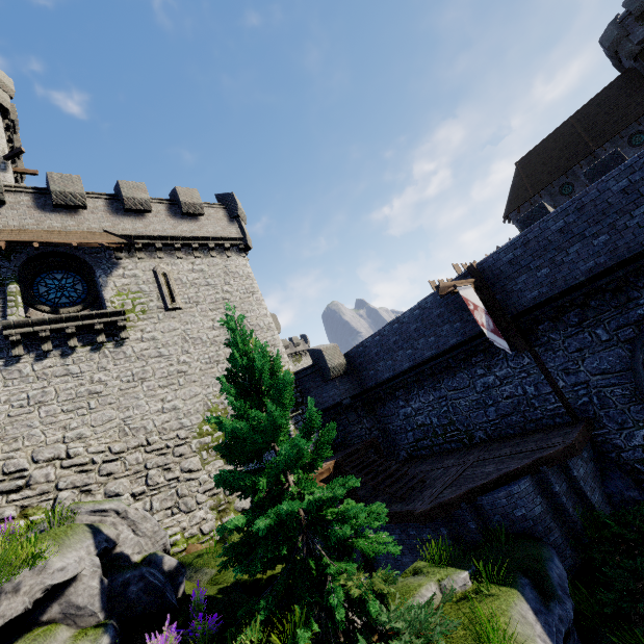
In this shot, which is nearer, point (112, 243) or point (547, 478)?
point (547, 478)

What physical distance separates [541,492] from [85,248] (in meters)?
21.2

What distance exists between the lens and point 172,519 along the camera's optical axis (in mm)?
12501

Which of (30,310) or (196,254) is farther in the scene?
(196,254)

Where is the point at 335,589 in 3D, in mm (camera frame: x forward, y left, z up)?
(6565, -263, -5251)

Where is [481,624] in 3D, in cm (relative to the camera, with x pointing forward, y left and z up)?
(604, -287, -546)

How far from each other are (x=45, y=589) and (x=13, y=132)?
3254 cm

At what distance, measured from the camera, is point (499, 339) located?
1159cm

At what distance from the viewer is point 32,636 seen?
614 cm

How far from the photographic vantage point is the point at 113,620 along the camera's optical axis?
689 cm

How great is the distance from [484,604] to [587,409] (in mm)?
9097

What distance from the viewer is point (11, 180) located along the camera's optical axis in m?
21.3

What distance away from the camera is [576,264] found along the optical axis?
37.6 ft

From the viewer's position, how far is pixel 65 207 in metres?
16.1

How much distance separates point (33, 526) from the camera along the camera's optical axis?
755cm

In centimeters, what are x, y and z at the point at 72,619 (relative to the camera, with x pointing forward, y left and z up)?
(659, 493, -587)

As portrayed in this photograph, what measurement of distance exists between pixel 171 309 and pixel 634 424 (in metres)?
19.6

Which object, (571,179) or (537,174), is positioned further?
(537,174)

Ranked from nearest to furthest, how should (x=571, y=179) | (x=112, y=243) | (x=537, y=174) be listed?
(x=112, y=243), (x=571, y=179), (x=537, y=174)

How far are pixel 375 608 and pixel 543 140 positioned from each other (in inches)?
1828

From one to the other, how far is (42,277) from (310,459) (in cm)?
1530

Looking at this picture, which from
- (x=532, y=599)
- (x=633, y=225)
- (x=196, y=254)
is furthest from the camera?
(x=196, y=254)

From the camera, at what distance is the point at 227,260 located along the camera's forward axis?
67.4 ft
